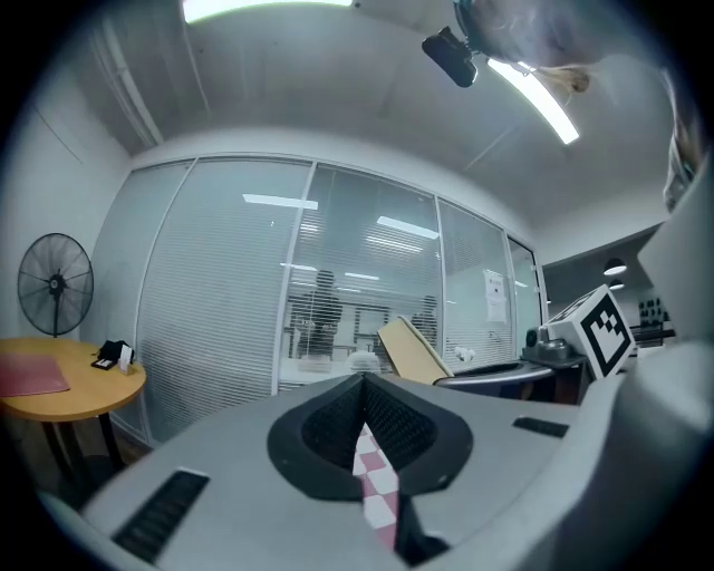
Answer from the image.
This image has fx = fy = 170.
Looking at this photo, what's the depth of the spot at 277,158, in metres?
Roughly 1.076 m.
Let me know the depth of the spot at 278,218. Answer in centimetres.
Depth: 99.6 cm.
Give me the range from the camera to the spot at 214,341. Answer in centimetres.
Its depth is about 76.7 cm.
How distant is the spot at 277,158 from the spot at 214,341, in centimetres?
Just about 139.1 cm.
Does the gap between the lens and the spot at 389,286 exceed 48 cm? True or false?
True
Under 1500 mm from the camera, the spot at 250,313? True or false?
True
